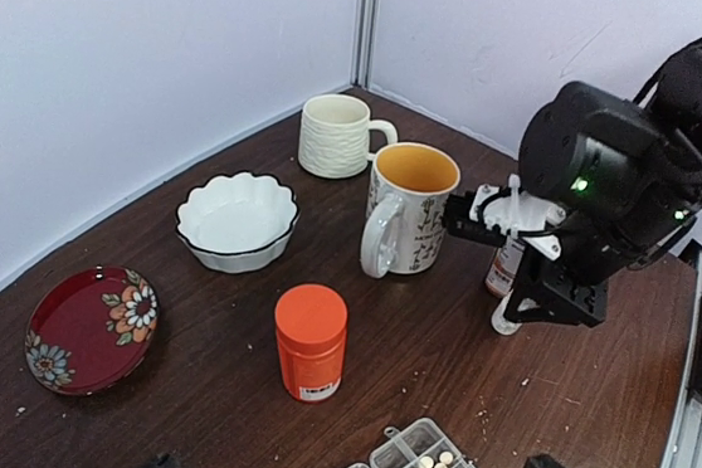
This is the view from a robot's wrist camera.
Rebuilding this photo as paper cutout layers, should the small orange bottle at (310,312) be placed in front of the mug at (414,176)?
yes
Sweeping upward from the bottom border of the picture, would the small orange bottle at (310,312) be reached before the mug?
yes
